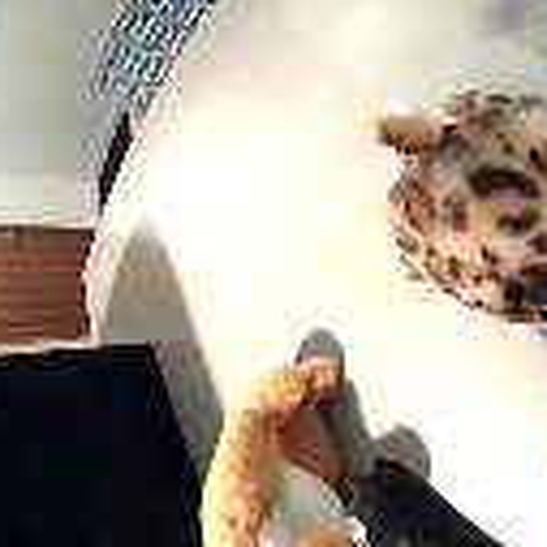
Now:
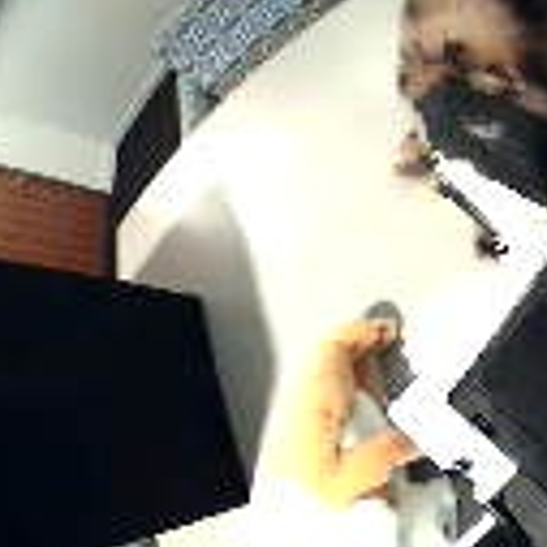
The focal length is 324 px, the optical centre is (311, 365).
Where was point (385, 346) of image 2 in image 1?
[322, 398]
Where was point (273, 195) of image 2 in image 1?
[191, 217]
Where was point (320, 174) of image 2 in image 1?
[230, 180]
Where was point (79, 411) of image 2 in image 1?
[31, 504]
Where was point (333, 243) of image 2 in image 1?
[253, 264]
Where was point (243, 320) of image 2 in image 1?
[188, 367]
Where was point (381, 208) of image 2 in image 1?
[296, 208]
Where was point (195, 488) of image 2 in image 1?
out of view
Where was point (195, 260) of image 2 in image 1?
[141, 303]
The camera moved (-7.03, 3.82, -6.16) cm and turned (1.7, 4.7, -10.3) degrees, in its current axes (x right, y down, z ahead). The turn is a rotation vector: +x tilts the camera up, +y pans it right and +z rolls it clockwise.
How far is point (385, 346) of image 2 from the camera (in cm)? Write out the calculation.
Same point in image 1: (322, 398)
Lens distortion: small
With the camera's turn undone = (322, 398) rotated by (-1.7, -4.7, 10.3) degrees = (289, 407)
Disparity in x = 289 - 385 = -96 px
Pixels from centre = 289 - 311 = -22 px
Depth = (focal length * move right - pixels from centre * move ahead) / disparity = (324 * (-7.03) - (-22) * (-6.16)) / (-96) = (-2277.72 - 135.52) / (-96) = -2413.24 / (-96) = 25.1 cm
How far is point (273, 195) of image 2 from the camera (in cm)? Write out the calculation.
Same point in image 1: (191, 217)
Lens distortion: too large to triangulate
Depth: about 34.9 cm
